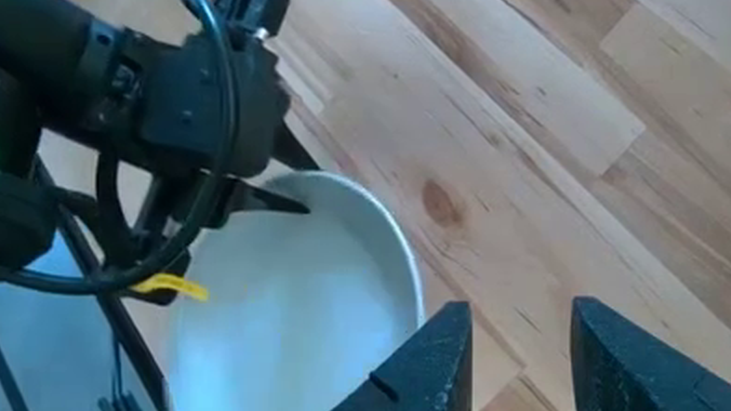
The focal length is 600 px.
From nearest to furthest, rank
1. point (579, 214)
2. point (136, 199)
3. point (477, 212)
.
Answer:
point (579, 214) → point (477, 212) → point (136, 199)

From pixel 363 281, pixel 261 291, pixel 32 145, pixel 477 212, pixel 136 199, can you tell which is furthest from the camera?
pixel 136 199

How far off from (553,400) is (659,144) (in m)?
0.14

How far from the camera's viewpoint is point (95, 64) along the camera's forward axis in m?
0.28

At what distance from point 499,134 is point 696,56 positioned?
11.0cm

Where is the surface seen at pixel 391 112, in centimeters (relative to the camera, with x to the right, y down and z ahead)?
(1.8, -5.8, 37.9)

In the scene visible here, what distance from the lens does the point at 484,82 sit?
34.3 cm

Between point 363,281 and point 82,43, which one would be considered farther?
point 363,281

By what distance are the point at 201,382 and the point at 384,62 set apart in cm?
24.6

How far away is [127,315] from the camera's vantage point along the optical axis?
1.644 ft

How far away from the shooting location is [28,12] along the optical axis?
266 millimetres

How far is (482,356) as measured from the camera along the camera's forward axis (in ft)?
1.08

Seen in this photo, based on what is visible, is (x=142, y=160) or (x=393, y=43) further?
(x=393, y=43)

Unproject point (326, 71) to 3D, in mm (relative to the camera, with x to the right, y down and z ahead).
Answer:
(-24, -89, 412)

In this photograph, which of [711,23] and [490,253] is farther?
[490,253]

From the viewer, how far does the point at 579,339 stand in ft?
0.30

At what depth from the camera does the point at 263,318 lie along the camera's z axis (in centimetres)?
41.8

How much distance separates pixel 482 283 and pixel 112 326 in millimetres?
313

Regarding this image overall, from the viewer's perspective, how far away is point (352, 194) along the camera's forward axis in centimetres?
36.0

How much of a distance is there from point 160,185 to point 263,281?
0.385 ft

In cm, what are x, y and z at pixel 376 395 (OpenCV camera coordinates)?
(0.2, 2.2, 6.9)

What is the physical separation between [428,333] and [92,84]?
24.3 cm

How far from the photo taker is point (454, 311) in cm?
9.5
